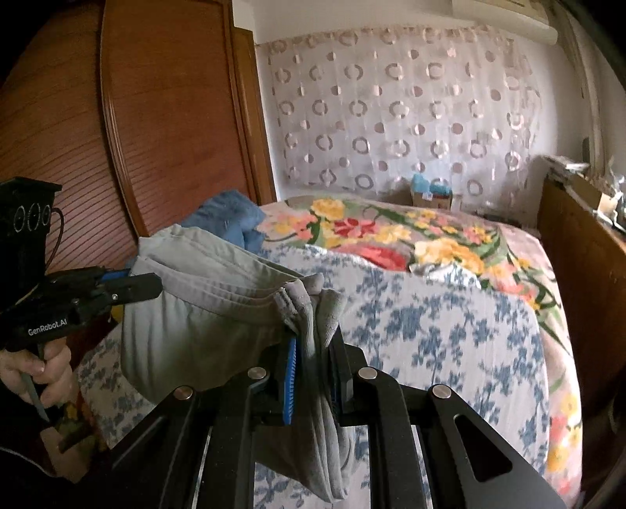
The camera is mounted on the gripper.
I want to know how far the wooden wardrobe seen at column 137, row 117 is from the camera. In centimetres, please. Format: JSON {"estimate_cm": 58.1}
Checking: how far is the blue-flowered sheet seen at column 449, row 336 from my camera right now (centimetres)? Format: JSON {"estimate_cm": 28.2}
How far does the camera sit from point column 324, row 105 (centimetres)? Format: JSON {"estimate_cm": 164.3}
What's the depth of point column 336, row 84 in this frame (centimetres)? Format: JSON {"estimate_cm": 150.0}
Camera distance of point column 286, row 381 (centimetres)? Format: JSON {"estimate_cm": 7.5}
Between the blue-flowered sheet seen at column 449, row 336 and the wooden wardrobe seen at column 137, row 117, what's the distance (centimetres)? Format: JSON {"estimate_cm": 103.9}
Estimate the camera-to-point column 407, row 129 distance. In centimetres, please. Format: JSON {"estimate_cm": 150.1}
